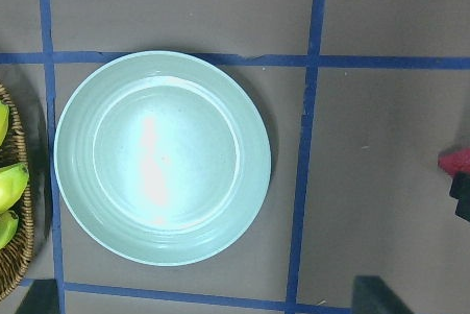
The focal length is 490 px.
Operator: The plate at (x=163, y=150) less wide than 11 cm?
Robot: no
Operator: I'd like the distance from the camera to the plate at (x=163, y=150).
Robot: about 45.2 cm
